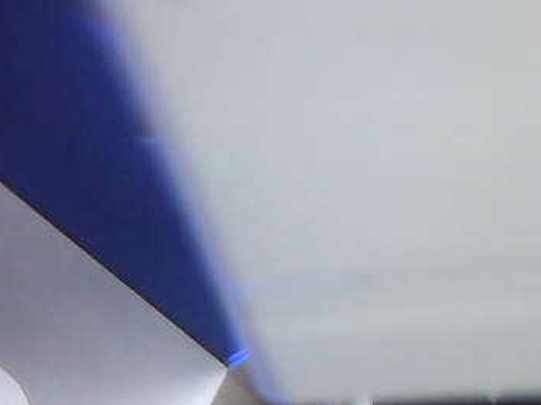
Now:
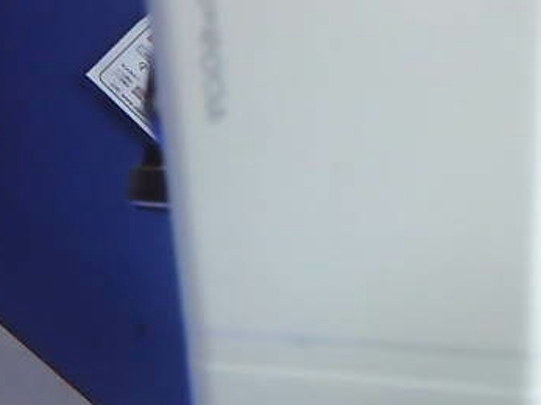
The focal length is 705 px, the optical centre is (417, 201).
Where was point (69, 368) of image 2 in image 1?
[108, 255]
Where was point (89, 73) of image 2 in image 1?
out of view
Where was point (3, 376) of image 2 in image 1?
[45, 262]
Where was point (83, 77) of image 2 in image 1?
out of view
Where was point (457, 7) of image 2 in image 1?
out of view
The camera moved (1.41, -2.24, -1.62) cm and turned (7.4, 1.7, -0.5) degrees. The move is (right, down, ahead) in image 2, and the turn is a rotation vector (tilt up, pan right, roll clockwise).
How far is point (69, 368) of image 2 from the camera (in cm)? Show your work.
In image 1: (108, 255)
Lens distortion: small
With the camera's turn undone = (108, 255) rotated by (-7.4, -1.7, 0.5) degrees = (76, 347)
Shift in y = 347 - 368 = -21 px
Pixels from centre = 347 - 201 = 146 px
Depth = (focal length * move down - pixels from centre * move ahead) / shift = (705 * (-2.24) - 146 * (-1.62)) / (-21) = (-1579.2 - (-236.52)) / (-21) = -1342.68 / (-21) = 63.9 cm
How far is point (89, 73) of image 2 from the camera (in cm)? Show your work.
In image 1: out of view, so can't triangulate
Depth by eye: about 54.9 cm
